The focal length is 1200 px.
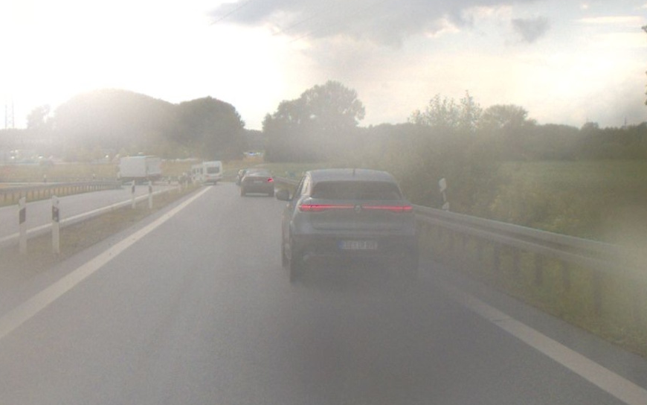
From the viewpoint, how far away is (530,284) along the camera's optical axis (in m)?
16.4

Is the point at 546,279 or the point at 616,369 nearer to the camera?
the point at 616,369

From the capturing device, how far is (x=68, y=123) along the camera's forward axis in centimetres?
2265

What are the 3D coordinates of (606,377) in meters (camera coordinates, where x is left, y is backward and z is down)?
(-2.13, -9.15, 1.25)

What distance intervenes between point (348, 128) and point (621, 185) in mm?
11814

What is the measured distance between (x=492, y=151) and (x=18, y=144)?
20.3 meters

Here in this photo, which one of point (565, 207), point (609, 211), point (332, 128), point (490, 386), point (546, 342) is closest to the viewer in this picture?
point (490, 386)

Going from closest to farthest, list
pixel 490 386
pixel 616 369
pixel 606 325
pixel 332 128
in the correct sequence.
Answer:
pixel 490 386 < pixel 616 369 < pixel 606 325 < pixel 332 128

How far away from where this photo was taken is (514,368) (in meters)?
9.55

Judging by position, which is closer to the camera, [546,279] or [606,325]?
[606,325]

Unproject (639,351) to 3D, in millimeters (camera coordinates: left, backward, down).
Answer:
(-2741, -10554, 1227)

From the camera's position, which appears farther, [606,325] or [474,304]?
[474,304]

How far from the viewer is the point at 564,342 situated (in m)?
10.8

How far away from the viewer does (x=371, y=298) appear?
15.2 metres

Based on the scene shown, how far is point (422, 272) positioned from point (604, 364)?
5.70 meters

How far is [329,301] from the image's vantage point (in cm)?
1513

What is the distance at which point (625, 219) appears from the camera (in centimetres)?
2472

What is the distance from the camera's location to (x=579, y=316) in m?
12.9

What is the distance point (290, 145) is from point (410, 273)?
2156 mm

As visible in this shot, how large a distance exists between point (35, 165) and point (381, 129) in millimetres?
9374

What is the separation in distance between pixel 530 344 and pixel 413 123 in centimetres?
2882

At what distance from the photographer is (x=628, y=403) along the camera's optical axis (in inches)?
317

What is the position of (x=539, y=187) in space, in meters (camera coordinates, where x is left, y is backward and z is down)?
(-5.79, -32.37, -0.40)
